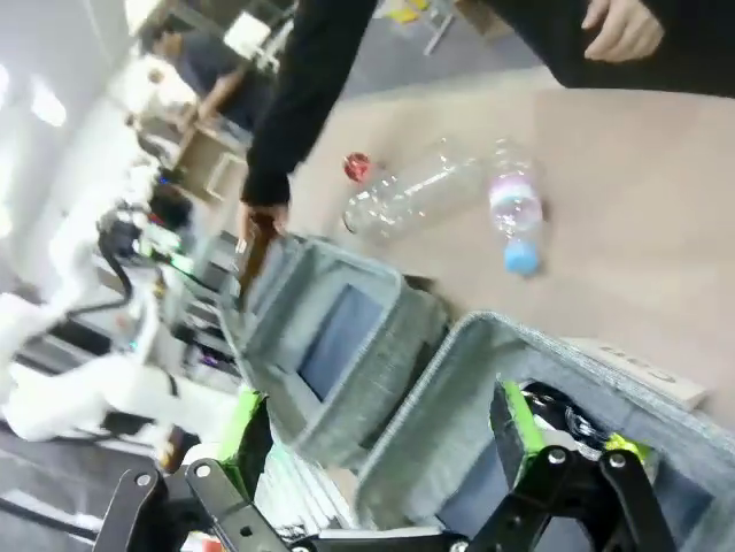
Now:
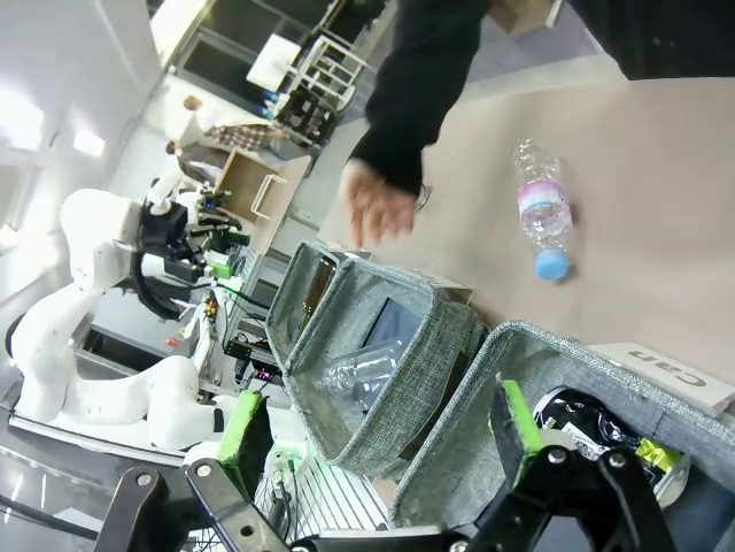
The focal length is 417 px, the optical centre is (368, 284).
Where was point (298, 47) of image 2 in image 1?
[267, 29]
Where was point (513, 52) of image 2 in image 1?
[484, 51]
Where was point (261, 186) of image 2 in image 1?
[218, 166]
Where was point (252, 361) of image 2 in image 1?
[198, 345]
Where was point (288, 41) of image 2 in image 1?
[259, 22]
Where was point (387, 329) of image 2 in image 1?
[346, 315]
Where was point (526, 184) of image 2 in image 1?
[498, 178]
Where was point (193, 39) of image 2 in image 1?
[164, 11]
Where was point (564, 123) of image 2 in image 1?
[540, 121]
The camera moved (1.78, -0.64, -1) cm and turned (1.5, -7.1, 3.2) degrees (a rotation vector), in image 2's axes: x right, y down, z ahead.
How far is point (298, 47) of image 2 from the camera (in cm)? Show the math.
In image 1: (267, 29)
Lens distortion: too large to triangulate
Depth ≈ 480.8 cm
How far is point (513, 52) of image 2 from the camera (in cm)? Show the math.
In image 1: (484, 51)
Lens distortion: too large to triangulate
Depth ≈ 241.6 cm
